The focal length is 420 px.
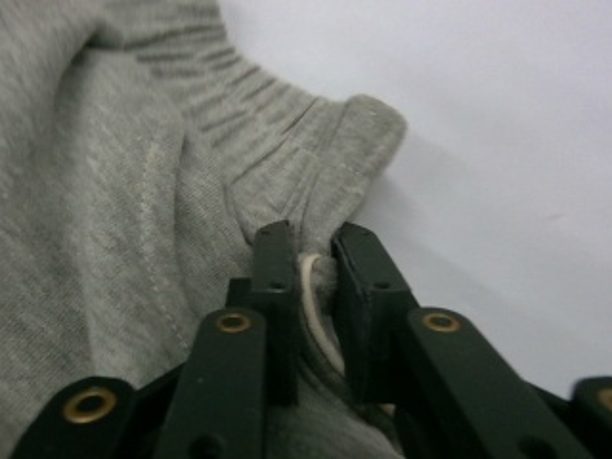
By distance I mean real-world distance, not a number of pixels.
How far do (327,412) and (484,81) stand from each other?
118 millimetres

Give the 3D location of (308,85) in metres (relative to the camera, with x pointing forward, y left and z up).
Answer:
(0.132, -0.001, 0.046)

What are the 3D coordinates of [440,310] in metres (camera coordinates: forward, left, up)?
(0.073, -0.023, -0.014)

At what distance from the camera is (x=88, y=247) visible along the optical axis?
0.308ft

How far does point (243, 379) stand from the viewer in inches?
2.23

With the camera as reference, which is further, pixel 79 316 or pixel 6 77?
pixel 6 77

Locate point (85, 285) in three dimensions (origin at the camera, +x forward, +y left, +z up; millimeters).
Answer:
(91, 50, -13)

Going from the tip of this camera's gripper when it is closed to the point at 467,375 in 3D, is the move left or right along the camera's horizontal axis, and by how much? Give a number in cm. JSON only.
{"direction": "right", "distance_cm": 2.1}

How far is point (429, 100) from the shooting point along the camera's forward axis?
0.14 meters

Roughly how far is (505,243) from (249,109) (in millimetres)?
83

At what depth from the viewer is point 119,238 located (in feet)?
0.31

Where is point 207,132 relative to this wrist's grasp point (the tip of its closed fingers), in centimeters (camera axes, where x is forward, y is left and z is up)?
(0.8, 3.0, 3.5)

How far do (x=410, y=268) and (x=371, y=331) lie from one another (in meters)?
0.04

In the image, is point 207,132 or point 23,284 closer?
point 23,284

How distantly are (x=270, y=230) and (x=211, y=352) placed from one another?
40mm

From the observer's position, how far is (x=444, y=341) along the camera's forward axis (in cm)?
6.6

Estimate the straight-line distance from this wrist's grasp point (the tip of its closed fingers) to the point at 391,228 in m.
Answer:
0.03

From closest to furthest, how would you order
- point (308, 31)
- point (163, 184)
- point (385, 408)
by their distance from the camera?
point (385, 408)
point (163, 184)
point (308, 31)

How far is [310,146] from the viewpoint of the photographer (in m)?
0.12

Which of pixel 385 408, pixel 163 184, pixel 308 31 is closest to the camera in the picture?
pixel 385 408

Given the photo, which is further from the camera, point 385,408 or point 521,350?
point 521,350

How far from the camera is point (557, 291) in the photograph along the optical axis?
0.12 metres

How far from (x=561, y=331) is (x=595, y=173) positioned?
0.169 ft

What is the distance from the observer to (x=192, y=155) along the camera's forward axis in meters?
0.11

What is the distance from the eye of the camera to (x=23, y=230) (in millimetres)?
99

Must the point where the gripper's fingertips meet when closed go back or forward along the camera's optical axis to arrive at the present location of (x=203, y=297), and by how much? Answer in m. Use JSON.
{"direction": "back", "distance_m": 0.020}
